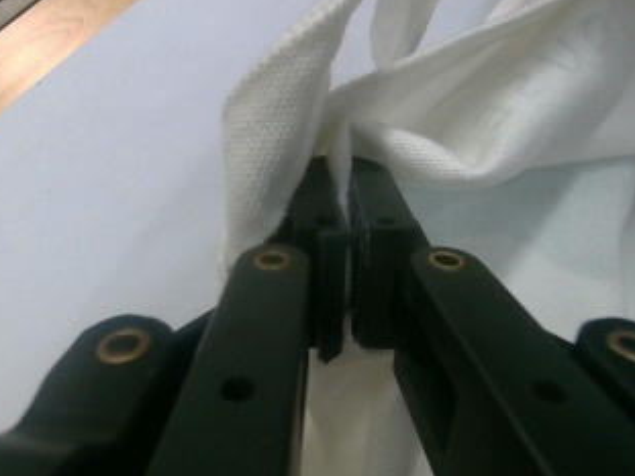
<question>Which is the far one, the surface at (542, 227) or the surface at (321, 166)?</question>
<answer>My answer is the surface at (542, 227).</answer>
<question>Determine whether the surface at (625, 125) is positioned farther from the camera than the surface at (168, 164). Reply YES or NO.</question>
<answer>NO</answer>
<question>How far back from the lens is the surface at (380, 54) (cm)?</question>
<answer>14.3 cm from the camera.</answer>
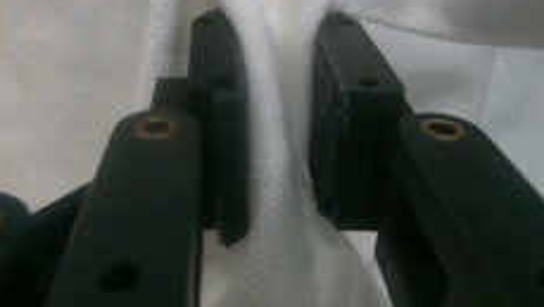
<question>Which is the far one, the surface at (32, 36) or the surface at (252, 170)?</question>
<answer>My answer is the surface at (32, 36).</answer>
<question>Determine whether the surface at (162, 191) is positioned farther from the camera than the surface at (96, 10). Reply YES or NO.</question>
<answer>NO</answer>
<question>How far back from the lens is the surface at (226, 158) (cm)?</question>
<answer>8.2 cm from the camera.</answer>
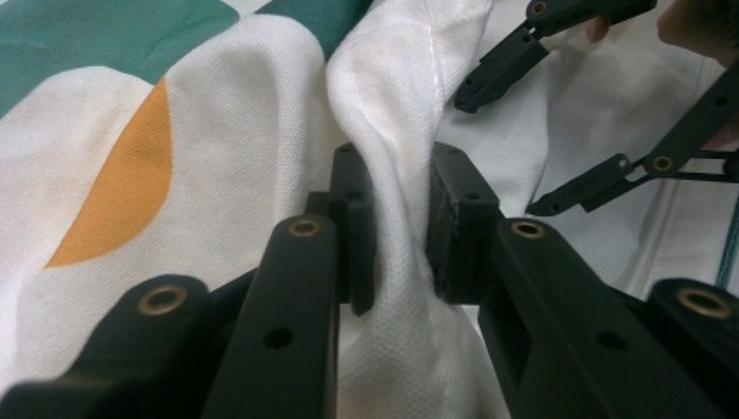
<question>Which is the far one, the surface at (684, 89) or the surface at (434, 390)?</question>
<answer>My answer is the surface at (684, 89).</answer>
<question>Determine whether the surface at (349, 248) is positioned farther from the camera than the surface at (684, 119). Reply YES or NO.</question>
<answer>NO</answer>
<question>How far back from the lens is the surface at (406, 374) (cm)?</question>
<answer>7.8 cm from the camera.</answer>
